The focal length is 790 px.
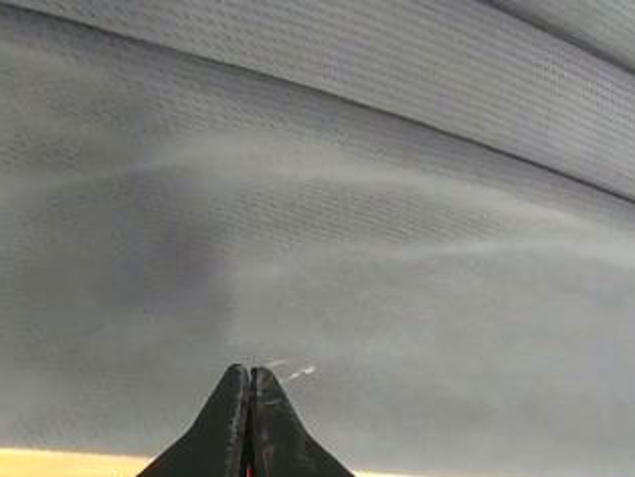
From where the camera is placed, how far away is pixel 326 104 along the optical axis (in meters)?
0.130

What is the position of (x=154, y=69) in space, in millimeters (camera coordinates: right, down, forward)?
(-24, -25, 116)

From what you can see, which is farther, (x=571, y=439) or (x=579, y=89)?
(x=571, y=439)

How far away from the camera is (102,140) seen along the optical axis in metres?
0.124

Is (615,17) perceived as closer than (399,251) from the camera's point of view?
Yes

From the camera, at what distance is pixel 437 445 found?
0.219 m

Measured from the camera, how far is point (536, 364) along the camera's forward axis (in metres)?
0.205

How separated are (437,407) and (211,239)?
0.090 m

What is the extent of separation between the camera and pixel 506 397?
211mm

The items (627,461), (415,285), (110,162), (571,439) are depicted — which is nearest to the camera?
(110,162)

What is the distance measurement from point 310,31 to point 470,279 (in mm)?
76

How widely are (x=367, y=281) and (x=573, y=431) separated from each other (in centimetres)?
10.8

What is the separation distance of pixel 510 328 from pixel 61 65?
12.4 cm

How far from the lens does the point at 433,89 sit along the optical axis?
13.4cm

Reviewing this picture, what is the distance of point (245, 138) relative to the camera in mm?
130

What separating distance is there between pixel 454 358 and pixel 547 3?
0.296 feet

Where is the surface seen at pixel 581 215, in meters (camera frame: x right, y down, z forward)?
(0.054, -0.005, 0.166)

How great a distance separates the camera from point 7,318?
0.467 ft

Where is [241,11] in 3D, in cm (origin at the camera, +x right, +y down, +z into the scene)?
(-1.1, -3.2, 11.4)

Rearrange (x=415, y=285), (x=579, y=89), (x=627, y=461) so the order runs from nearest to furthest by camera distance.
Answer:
(x=579, y=89)
(x=415, y=285)
(x=627, y=461)

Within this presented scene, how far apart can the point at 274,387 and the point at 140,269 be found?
0.116 feet

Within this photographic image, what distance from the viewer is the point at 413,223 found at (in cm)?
15.7

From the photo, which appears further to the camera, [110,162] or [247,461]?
[110,162]
